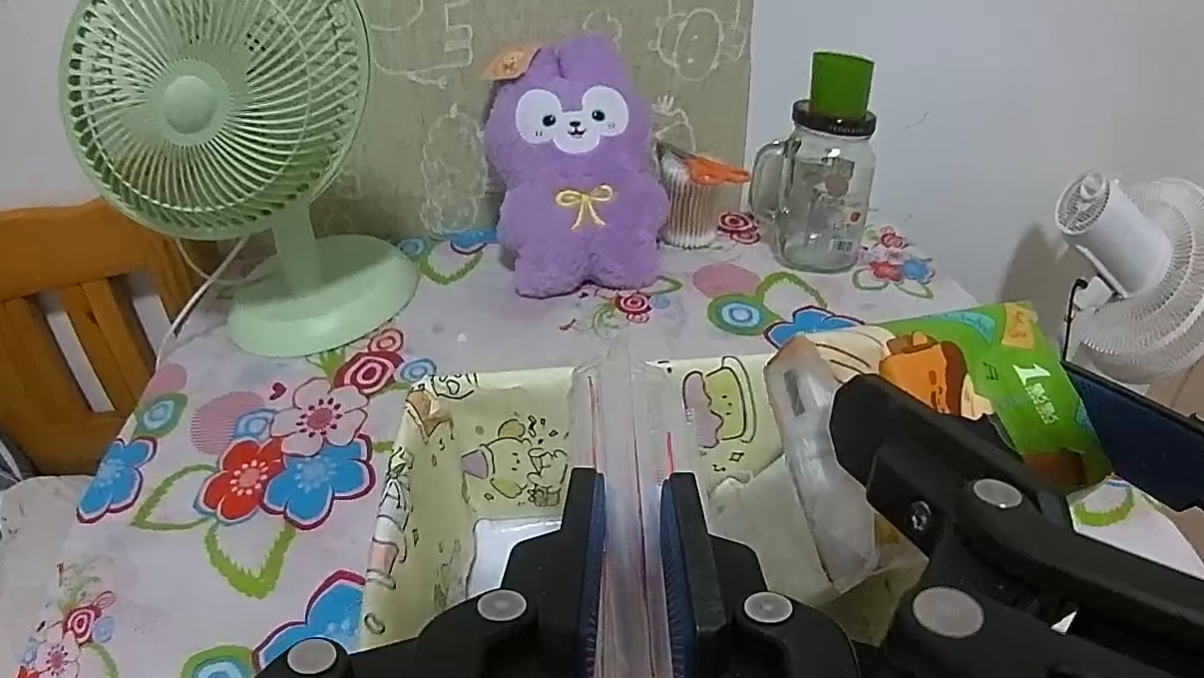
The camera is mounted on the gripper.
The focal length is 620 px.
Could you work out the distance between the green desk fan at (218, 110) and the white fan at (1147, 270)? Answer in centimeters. about 91.7 cm
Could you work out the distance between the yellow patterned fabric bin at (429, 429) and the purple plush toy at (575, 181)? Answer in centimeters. about 27.1 cm
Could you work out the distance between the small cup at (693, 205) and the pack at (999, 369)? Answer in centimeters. about 43.7 cm
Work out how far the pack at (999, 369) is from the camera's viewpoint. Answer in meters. about 0.116 m
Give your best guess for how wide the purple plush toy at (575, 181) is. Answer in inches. about 5.2 in
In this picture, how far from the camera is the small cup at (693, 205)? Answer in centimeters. about 53.6 cm
